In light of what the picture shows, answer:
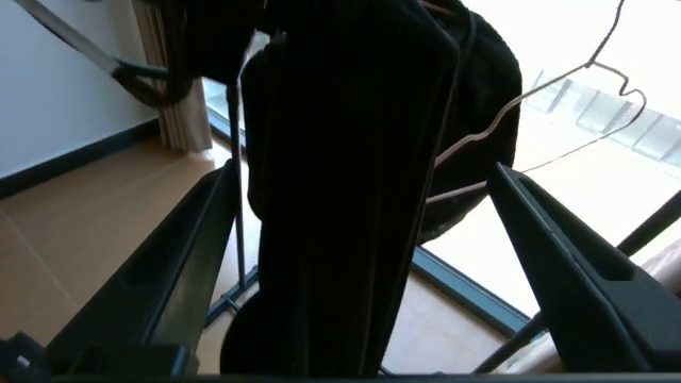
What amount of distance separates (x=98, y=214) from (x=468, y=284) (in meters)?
1.586

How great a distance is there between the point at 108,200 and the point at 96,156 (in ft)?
1.084

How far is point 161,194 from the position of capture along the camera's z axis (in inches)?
63.44

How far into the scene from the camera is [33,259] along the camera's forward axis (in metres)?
1.293

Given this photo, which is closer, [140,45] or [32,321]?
[32,321]

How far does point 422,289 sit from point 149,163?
1.454 metres

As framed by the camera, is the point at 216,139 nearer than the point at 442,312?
No

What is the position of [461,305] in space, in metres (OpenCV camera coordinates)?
(0.484, 0.458, 1.367)

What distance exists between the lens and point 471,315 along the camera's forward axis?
1351mm

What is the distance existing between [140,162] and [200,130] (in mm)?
335

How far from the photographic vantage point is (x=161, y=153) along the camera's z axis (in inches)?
70.70

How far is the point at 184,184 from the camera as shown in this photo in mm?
1663

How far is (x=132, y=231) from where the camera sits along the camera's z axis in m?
1.443

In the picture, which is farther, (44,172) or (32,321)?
(44,172)

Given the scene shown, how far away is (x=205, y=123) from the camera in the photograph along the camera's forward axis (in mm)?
1806

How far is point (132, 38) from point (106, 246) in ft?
3.453

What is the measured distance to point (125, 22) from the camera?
1661mm

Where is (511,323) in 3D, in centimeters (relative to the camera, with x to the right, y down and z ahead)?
(63.3, 49.2, 126.4)

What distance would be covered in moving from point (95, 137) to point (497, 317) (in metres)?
1.999

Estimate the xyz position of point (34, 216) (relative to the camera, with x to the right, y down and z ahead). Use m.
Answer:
(-1.281, 0.109, 1.427)

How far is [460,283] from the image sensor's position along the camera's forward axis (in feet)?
4.481
